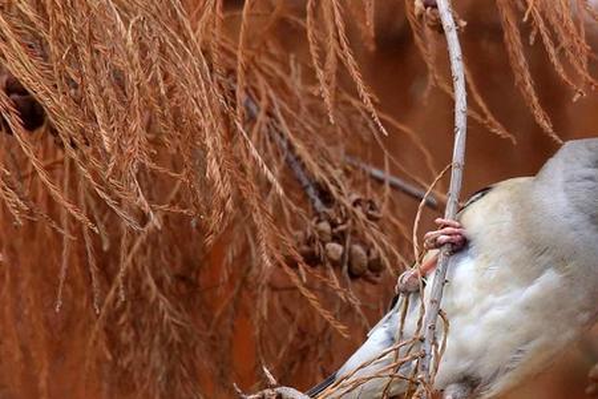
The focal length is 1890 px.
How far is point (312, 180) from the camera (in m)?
0.92
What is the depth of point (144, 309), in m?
0.93
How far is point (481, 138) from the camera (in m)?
1.14
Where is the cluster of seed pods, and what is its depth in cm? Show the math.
Location: (340, 241)
Opposite edges: (295, 237), (376, 249)
Size in pixels = sqrt((376 - 295)^2 + (249 - 237)^2) = 82 px
Physical size: about 3.9 cm
Distance = focal length * physical size / size in pixels = 1890 * 3.9 / 82 = 89.9 cm
